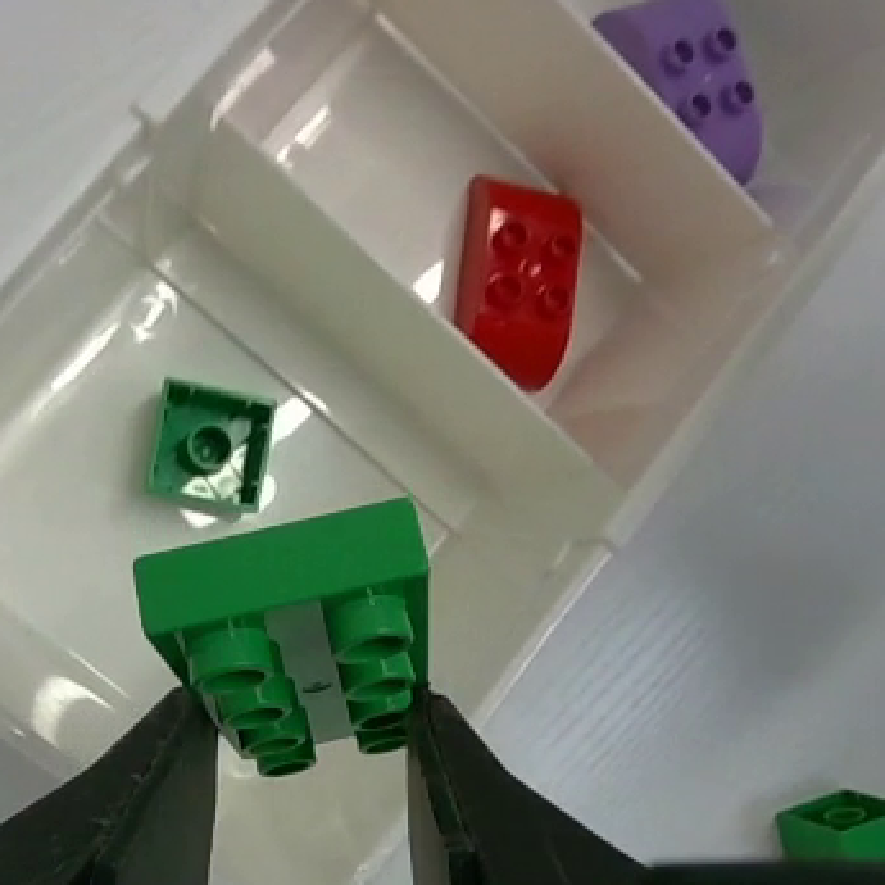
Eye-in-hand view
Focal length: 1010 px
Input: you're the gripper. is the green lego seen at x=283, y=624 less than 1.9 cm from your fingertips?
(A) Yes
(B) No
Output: (B)
